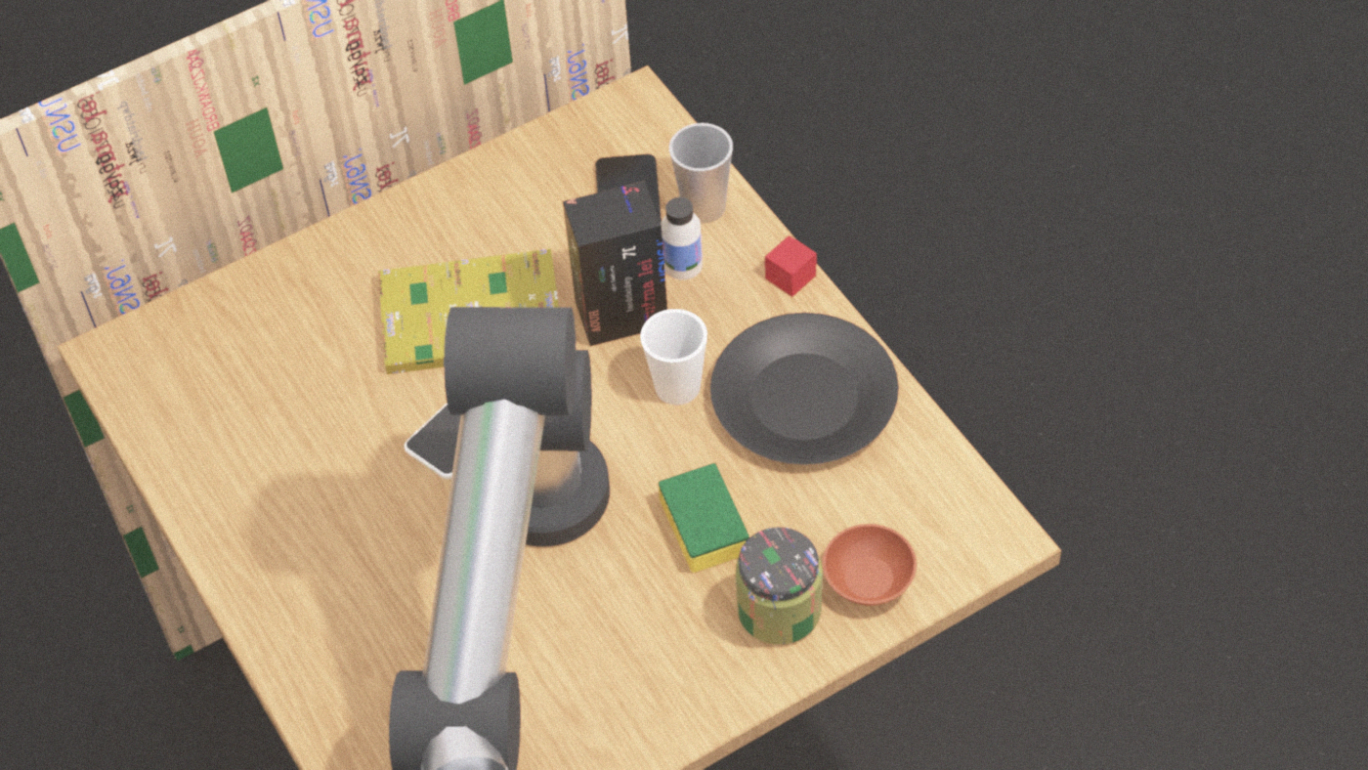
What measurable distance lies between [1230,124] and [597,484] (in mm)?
1749

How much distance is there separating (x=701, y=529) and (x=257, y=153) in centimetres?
70.4

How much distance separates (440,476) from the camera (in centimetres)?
251.3

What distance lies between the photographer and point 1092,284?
3635 millimetres

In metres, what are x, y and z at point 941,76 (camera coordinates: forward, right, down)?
(3.904, 0.424, -0.507)

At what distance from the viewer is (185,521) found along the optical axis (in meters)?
2.493

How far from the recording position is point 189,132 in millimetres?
2614

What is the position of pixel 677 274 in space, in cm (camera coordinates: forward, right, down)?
(264.9, -0.7, -12.4)

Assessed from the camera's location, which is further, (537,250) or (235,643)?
(537,250)

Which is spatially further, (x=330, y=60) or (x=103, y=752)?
(x=103, y=752)

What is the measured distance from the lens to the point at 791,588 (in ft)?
7.545

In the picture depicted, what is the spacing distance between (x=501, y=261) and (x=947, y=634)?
0.972 m

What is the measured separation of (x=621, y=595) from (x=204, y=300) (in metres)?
0.620

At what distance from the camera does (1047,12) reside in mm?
3981

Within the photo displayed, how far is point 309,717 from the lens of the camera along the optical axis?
7.706 ft

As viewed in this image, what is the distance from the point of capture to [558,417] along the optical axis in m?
2.307

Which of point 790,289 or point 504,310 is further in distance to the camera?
point 790,289

